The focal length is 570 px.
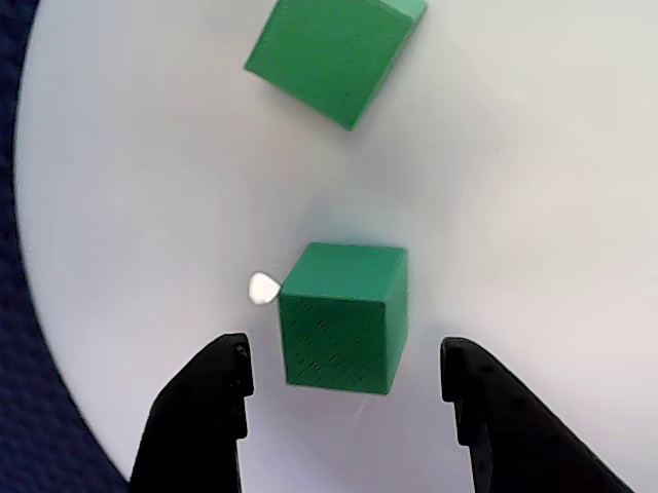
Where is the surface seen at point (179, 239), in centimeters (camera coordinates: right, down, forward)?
(-4.7, -0.1, 13.2)

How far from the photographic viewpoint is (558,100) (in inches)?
4.03

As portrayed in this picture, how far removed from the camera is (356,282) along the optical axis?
0.348ft

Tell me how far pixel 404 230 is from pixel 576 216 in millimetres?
37

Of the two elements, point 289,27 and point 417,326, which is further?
point 417,326

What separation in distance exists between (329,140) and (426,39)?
2.9cm

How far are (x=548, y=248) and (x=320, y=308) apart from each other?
0.050m

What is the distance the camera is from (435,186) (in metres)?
0.116

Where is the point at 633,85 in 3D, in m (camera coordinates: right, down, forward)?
(0.052, -0.031, 0.097)

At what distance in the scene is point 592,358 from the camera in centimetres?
12.3

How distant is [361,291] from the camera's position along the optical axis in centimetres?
10.3

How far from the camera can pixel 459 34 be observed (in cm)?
10.2

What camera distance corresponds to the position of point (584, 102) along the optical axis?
0.332ft

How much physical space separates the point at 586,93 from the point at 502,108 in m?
0.018

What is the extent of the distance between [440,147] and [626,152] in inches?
1.54

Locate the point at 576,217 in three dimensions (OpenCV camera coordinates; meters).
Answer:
(0.043, -0.005, 0.111)

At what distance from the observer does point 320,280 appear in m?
0.107

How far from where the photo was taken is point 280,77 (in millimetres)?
97

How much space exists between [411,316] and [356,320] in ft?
0.095

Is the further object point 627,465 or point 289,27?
point 627,465
